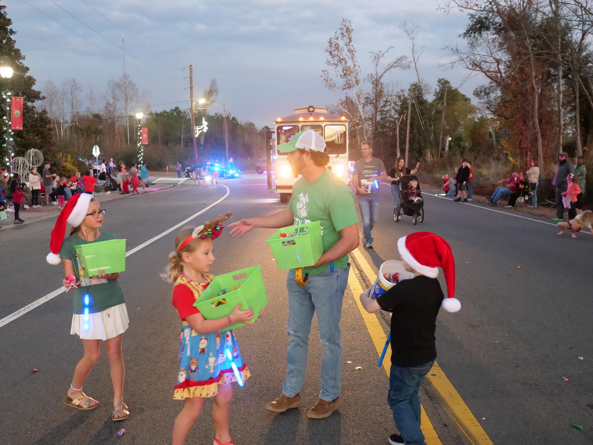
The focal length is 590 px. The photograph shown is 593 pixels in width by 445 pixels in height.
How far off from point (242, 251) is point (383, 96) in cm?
5901

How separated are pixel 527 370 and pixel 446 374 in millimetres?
713

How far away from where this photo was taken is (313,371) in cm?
504

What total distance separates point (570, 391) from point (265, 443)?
245 centimetres

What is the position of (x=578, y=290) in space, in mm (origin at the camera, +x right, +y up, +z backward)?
(3813, -920, -7882)

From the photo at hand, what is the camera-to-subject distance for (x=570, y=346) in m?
5.60

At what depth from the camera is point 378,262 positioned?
9.71 meters

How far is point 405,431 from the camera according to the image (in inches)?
137

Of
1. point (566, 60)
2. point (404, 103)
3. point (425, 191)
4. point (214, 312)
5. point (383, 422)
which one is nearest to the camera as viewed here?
point (214, 312)

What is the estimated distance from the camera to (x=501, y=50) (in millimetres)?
27281

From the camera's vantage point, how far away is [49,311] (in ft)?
24.2

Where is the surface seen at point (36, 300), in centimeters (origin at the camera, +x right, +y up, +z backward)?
(-345, -103, -801)

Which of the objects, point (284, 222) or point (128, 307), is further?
point (128, 307)

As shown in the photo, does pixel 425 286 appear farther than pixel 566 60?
No

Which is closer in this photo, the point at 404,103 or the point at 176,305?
the point at 176,305

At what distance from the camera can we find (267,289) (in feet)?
26.3

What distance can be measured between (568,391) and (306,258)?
246 centimetres

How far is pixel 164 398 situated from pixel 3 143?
34715 millimetres

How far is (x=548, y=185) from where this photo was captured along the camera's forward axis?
24092 mm

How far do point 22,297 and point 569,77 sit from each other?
3500cm

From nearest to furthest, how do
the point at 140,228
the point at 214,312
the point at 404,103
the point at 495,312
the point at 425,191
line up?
the point at 214,312 < the point at 495,312 < the point at 140,228 < the point at 425,191 < the point at 404,103

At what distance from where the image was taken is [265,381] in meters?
4.82

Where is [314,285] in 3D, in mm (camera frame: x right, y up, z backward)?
(123, -421, -3983)
